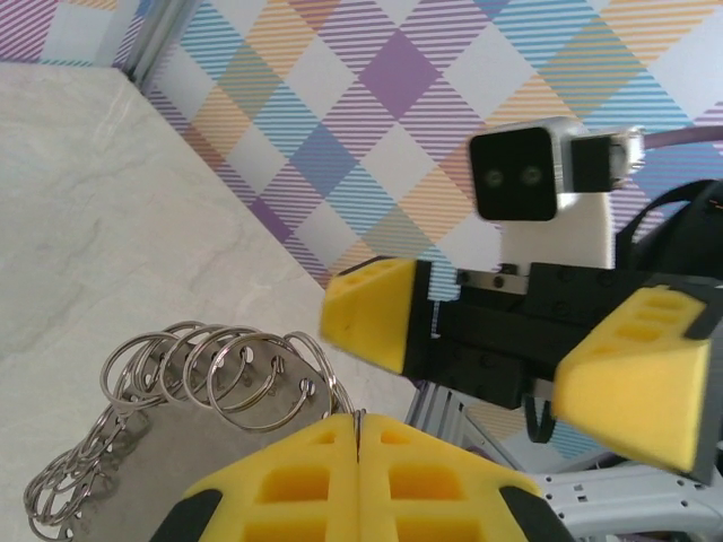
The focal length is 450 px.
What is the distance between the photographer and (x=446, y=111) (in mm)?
632

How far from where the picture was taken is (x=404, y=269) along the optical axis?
0.708 ft

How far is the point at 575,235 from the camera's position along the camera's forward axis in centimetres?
19.6

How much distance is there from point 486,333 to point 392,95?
20.57 inches

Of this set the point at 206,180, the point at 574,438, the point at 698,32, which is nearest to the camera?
the point at 698,32

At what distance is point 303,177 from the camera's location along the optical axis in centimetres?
74.2

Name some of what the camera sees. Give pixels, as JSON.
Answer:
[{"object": "rings", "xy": [215, 378]}]

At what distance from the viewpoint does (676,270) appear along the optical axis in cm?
21.5

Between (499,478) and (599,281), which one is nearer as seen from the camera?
(499,478)

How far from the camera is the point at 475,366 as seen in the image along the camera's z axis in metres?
0.21

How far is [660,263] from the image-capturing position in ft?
0.72

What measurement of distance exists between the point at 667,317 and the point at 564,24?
557 millimetres

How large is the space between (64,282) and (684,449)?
48.6cm

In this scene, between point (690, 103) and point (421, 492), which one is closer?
point (421, 492)

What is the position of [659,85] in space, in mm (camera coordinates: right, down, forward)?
(373, -230, 538)

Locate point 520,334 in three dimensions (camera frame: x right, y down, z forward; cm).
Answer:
(7.5, 2.8, 20.1)

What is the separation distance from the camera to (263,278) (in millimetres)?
634

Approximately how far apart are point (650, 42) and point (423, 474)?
0.65 metres
